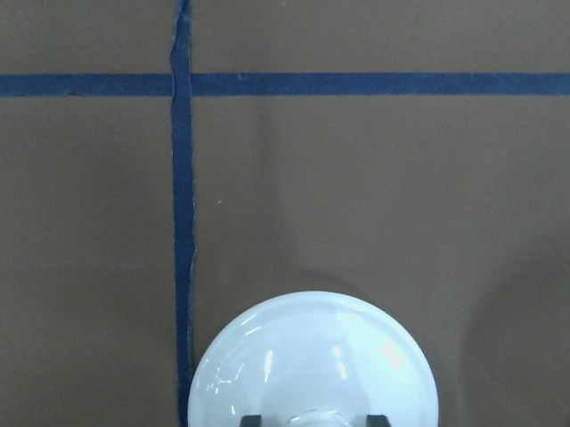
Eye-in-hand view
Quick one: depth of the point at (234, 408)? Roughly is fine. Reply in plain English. About 17 centimetres from the camera.
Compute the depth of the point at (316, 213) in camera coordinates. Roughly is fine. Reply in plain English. Depth: 18 centimetres.
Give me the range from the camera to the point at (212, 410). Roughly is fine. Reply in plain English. 17 centimetres or so.
